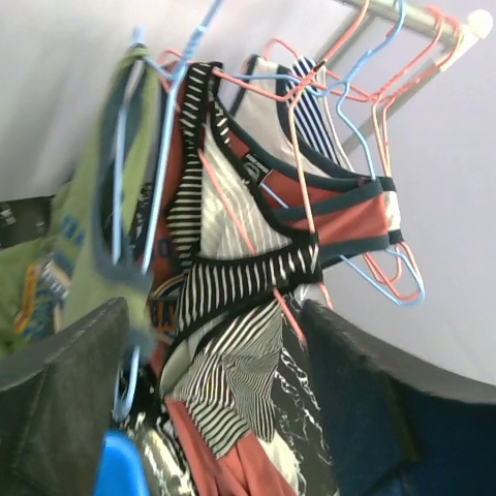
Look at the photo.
Sideways adjustment for the blue bin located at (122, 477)?
[A] left 4.3 inches [B] right 4.3 inches
A
For this image, determine the depth of the blue bin.
[A] 8.4 inches [B] 4.0 inches [C] 17.6 inches
C
